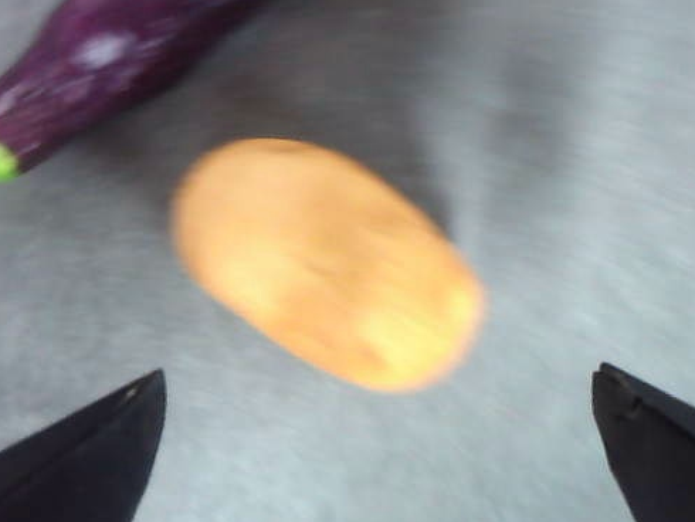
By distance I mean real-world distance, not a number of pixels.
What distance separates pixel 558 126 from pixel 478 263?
6.4cm

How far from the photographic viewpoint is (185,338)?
0.214 m

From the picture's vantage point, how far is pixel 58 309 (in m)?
0.203

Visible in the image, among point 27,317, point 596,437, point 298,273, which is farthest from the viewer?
point 596,437

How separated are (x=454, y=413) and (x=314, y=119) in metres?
0.120

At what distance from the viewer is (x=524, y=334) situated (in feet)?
0.818

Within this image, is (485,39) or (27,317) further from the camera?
(485,39)

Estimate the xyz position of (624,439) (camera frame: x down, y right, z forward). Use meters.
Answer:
(0.033, 0.051, 0.116)

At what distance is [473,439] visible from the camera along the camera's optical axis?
0.803 feet

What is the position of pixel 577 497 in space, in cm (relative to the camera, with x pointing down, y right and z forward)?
(9.6, 9.4, 25.9)

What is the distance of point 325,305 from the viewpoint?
0.168 metres

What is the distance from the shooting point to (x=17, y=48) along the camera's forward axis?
19.9cm

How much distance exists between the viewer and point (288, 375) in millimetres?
224

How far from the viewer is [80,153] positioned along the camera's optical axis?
0.204 m

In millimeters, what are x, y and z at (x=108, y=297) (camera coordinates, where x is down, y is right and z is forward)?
(11, -75, 207)

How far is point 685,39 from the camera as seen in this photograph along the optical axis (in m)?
0.267

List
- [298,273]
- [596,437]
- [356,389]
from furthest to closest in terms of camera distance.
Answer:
[596,437] → [356,389] → [298,273]

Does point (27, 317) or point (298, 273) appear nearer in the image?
point (298, 273)

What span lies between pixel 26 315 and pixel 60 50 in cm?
8.0

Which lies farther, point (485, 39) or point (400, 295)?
point (485, 39)

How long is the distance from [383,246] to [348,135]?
6.9 centimetres

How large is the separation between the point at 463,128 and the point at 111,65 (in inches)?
4.87

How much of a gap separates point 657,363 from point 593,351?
3.3 cm
